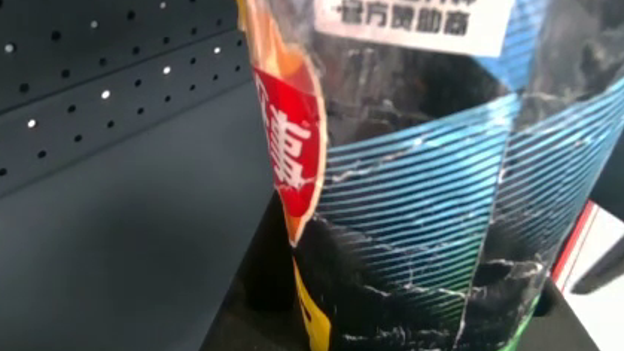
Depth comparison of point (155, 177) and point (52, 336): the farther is point (155, 177).
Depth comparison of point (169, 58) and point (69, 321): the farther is point (169, 58).
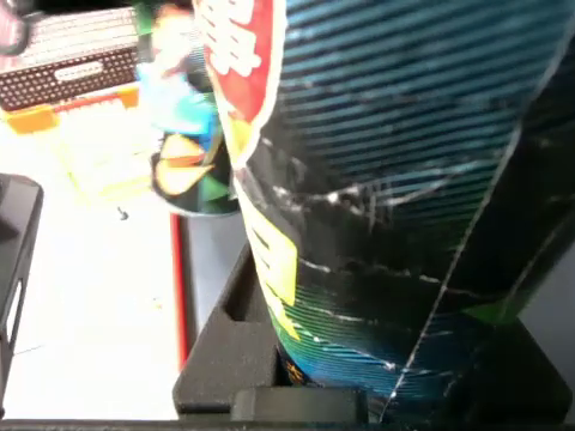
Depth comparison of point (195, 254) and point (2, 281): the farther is point (2, 281).
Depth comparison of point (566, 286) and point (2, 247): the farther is point (2, 247).
